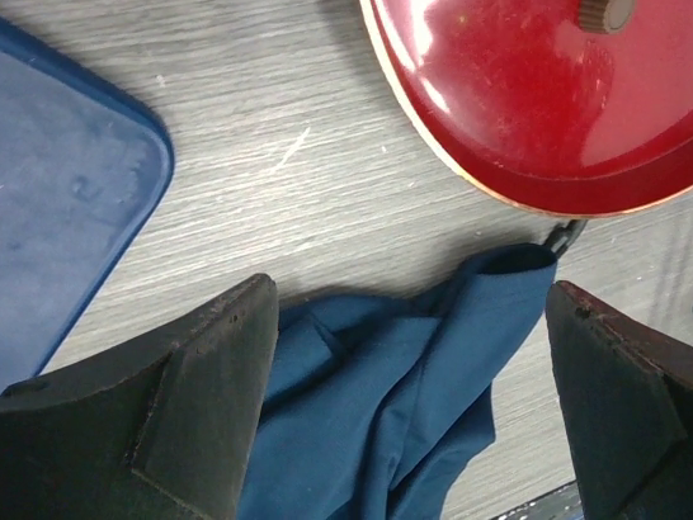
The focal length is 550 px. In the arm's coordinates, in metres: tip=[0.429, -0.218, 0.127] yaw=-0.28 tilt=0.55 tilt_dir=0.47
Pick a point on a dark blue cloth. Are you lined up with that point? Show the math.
Dark blue cloth: pixel (376, 425)
Spot straight below the gripper: (310, 151)
Error right in the picture ≈ 0.015 m
Error up in the picture ≈ -0.151 m
Picture right, in the arm's axes = (cos(yaw), sin(yaw)) = (cos(-0.28), sin(-0.28)) = (0.961, -0.276)
Picture up, in the arm's axes = (-sin(yaw), cos(yaw)) = (0.276, 0.961)
Move = error right × picture right + error up × picture up = 0.015 × (0.961, -0.276) + (-0.151) × (0.276, 0.961) = (-0.027, -0.149) m
Target = tip + move = (0.429, -0.218) + (-0.027, -0.149) = (0.402, -0.367) m
Distance to move = √((-0.027)² + (-0.149)²) = 0.151 m
Lined up (within 0.02 m)? 0.151 ≥ 0.02, so no
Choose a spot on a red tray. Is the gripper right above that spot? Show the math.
Red tray: pixel (585, 123)
Spot straight below the gripper: (310, 151)
Error right in the picture ≈ 0.144 m
Error up in the picture ≈ -0.006 m (measured parallel to the ground, though from here the point appears above the landing spot)
Picture right, in the arm's axes = (cos(yaw), sin(yaw)) = (cos(-0.28), sin(-0.28)) = (0.961, -0.276)
Picture up, in the arm's axes = (-sin(yaw), cos(yaw)) = (0.276, 0.961)
Move = error right × picture right + error up × picture up = 0.144 × (0.961, -0.276) + (-0.006) × (0.276, 0.961) = (0.137, -0.046) m
Target = tip + move = (0.429, -0.218) + (0.137, -0.046) = (0.566, -0.264) m
Distance to move = √(0.137² + (-0.046)²) = 0.145 m
Lined up (within 0.02 m)? 0.145 ≥ 0.02, so no
